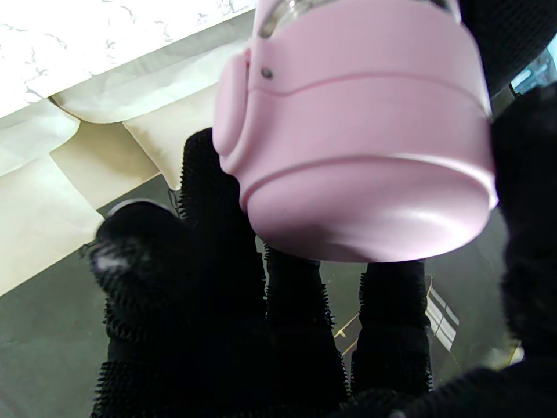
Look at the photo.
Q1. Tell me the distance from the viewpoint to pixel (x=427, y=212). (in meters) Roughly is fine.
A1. 0.07 meters

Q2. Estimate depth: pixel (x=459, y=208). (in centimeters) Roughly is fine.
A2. 7 centimeters

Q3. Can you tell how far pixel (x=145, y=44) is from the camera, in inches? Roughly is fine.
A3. 17 inches

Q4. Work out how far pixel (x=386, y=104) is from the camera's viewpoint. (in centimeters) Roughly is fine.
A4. 7 centimeters

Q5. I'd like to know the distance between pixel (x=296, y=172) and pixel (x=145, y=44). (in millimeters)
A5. 447 millimeters

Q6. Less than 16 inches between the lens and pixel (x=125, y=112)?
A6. No

